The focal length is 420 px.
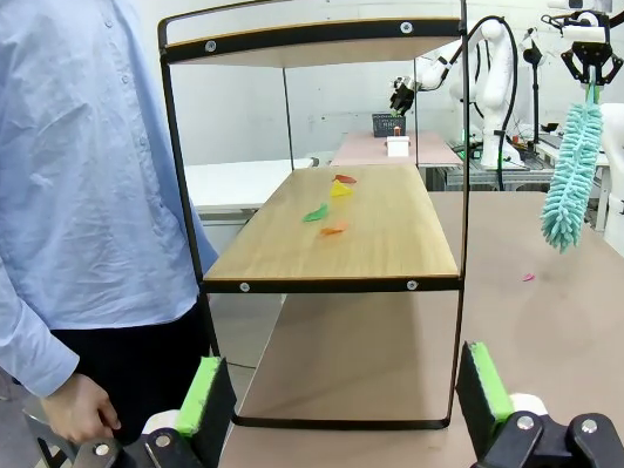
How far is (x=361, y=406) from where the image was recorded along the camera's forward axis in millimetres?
391

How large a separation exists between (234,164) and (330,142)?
1.97 meters

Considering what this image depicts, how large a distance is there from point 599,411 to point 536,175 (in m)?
1.74

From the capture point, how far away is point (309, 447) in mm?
347

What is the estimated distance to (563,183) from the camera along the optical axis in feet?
1.79

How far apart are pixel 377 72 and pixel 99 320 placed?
321.8 cm

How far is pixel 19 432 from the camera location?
4.518 ft

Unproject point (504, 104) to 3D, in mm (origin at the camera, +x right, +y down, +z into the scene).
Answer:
(880, -597, 1745)

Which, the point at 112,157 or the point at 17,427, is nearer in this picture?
the point at 112,157

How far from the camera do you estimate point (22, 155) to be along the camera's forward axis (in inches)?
14.54

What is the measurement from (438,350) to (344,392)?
12.6cm

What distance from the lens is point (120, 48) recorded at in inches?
18.97

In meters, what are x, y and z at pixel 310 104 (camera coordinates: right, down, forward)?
(-0.017, -1.074, 3.413)

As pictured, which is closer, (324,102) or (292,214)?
(292,214)

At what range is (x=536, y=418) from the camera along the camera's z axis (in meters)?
0.09

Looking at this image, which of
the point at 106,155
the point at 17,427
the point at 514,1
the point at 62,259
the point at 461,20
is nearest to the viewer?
the point at 461,20

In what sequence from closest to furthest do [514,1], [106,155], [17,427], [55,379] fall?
1. [55,379]
2. [106,155]
3. [17,427]
4. [514,1]

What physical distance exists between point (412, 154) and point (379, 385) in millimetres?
1597

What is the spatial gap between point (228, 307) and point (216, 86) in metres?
1.54

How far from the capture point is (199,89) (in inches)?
99.94

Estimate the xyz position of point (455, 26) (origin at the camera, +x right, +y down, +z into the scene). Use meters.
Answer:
(0.088, -0.129, 0.231)

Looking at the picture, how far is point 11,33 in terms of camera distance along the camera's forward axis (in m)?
0.32

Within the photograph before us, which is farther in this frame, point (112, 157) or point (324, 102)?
point (324, 102)
